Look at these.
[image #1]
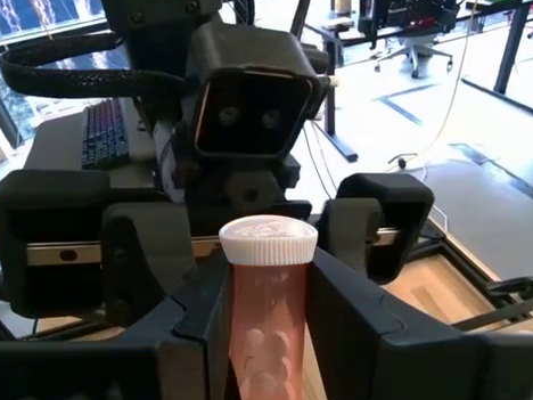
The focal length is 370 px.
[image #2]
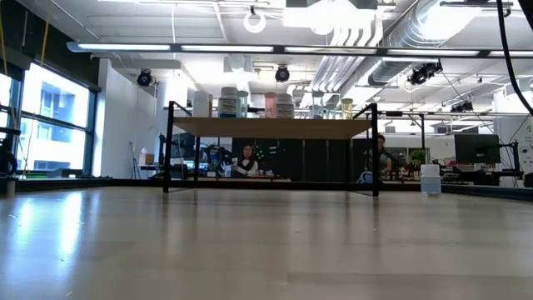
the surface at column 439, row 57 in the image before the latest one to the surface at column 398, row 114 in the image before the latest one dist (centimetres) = 124
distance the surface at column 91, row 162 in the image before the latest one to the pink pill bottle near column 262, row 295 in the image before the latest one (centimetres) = 93
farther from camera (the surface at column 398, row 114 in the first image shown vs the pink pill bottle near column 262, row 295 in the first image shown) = surface at column 398, row 114 in the first image shown
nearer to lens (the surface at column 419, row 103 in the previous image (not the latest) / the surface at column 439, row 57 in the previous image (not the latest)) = surface at column 419, row 103 in the previous image (not the latest)
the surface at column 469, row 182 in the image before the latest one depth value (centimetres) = 217
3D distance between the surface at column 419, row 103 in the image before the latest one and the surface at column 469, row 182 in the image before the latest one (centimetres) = 106
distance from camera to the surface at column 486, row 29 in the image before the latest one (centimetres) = 383
